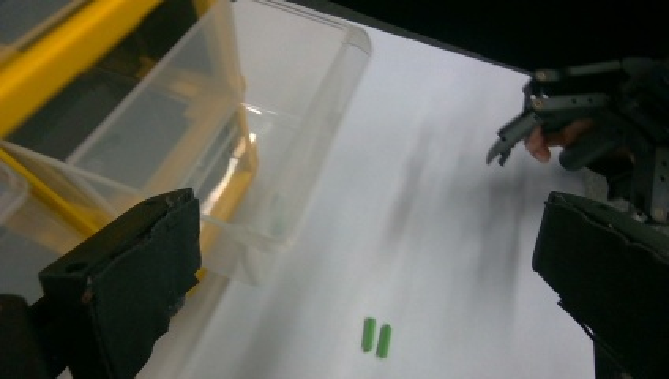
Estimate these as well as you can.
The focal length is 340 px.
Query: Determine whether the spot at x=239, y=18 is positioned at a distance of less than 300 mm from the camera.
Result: Yes.
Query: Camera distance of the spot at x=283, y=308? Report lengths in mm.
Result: I'd say 284 mm.
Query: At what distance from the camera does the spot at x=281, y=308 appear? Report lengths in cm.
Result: 28.4 cm from the camera.
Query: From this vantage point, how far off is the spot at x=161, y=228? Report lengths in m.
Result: Estimated at 0.074 m.
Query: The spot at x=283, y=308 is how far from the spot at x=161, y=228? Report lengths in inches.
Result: Approximately 9.0 in.
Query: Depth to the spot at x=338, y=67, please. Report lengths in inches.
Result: I'd estimate 6.1 in.
